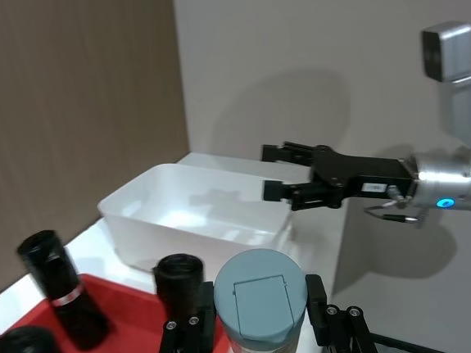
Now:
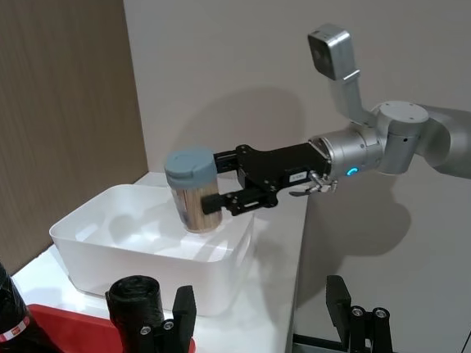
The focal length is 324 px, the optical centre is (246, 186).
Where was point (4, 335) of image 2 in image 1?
[60, 300]
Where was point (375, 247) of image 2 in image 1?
[421, 240]
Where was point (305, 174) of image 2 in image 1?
moved
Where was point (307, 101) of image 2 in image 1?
[357, 82]
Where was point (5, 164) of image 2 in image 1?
[60, 140]
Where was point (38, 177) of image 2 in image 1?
[89, 153]
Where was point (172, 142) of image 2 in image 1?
[215, 123]
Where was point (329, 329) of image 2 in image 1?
hidden
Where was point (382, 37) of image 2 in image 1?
[448, 11]
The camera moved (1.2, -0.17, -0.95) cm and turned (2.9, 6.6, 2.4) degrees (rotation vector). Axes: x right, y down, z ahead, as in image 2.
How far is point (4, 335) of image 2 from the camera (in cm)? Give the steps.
Match in image 1: (60, 300)
Lens distortion: small
Without the rotation = (60, 300) rotated by (-2.9, -6.6, -2.4) degrees = (8, 338)
Parallax in x = 8 − 4 = 4 px, too small to triangulate
Depth ≈ 34.0 cm
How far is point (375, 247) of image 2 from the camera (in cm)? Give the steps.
Match in image 1: (421, 240)
Lens distortion: small
Without the rotation = (421, 240) rotated by (-2.9, -6.6, -2.4) degrees = (379, 247)
Parallax in x = 379 − 375 = 4 px, too small to triangulate
Depth ≈ 95.3 cm
